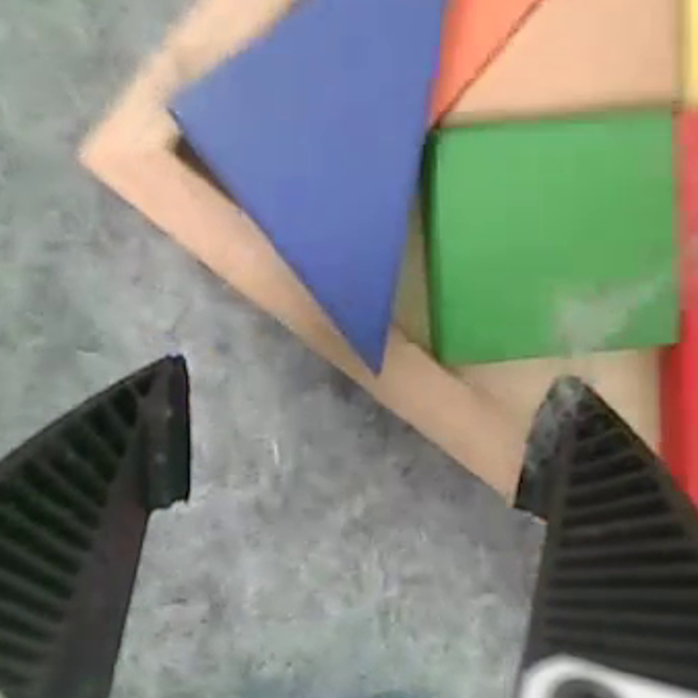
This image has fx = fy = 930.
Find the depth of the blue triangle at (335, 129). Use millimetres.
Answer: 128 millimetres
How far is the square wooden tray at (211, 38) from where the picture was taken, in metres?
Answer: 0.132 metres
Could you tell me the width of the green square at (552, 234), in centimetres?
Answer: 3.6 centimetres
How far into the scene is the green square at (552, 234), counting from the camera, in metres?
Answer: 0.135 metres
